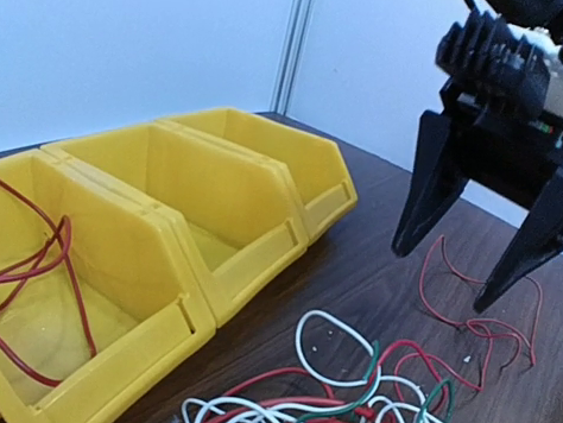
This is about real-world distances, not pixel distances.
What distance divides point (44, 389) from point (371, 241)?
1.059ft

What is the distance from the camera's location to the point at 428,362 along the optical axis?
0.26 m

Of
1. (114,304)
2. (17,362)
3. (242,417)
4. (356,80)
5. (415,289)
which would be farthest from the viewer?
(356,80)

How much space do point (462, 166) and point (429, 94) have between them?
1.643ft

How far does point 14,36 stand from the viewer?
38.6 cm

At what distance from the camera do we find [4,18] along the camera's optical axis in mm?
365

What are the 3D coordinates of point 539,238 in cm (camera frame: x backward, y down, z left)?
(-15.2, 1.0, -11.4)

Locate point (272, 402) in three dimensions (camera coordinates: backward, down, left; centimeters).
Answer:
(-20.5, 10.6, 0.4)

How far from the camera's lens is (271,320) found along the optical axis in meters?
0.27

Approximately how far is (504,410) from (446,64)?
23.9cm

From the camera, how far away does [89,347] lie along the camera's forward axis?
20.4cm

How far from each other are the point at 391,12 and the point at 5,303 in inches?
28.14

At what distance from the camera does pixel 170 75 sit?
60.5 cm

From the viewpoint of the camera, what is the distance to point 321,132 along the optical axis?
0.74 meters

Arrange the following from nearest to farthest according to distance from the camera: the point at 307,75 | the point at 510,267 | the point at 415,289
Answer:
the point at 510,267
the point at 415,289
the point at 307,75

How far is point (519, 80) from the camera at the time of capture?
0.11 meters

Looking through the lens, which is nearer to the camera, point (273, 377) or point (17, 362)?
point (17, 362)

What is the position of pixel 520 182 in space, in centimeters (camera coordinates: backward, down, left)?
(-17.9, -1.6, -12.2)

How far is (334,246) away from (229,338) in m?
0.16

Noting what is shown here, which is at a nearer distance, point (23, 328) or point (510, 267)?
point (510, 267)

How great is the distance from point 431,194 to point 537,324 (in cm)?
24.4

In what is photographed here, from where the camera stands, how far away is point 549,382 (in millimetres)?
259

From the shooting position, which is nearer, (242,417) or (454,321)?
(242,417)
